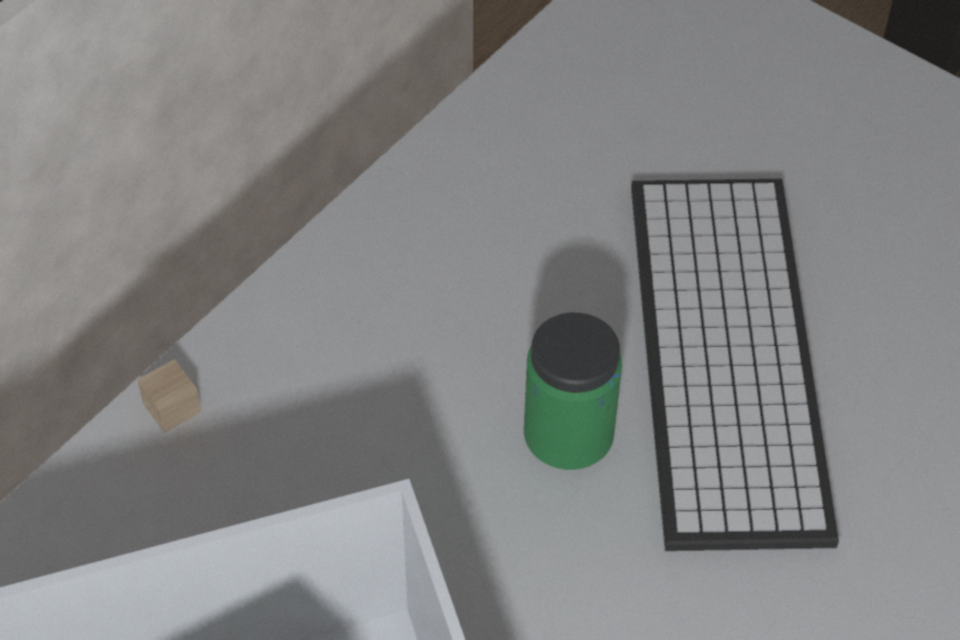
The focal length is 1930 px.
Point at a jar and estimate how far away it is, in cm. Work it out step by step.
Position in the image: (572, 391)
Opposite edges: (525, 388), (618, 393)
Apparent span = √((618 - 525)² + (393 - 388)²) = 93 px
Actual span ≈ 6.9 cm
Distance from the camera = focal length · actual span / apparent span = 1930 · 6.9 / 93 = 143.2 cm
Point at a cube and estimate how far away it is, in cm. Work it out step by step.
Position in the image: (169, 395)
Opposite edges: (155, 370), (183, 421)
Apparent span = √((183 - 155)² + (421 - 370)²) = 58 px
Actual span ≈ 4.5 cm
Distance from the camera = focal length · actual span / apparent span = 1930 · 4.5 / 58 = 149.7 cm
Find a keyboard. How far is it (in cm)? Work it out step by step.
Position in the image: (729, 368)
Opposite edges: (648, 372), (809, 357)
Apparent span = √((809 - 648)² + (372 - 357)²) = 162 px
Actual span ≈ 13.0 cm
Distance from the camera = focal length · actual span / apparent span = 1930 · 13.0 / 162 = 154.9 cm
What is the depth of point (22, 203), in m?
1.69
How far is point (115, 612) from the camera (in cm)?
129.3
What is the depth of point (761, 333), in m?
1.55
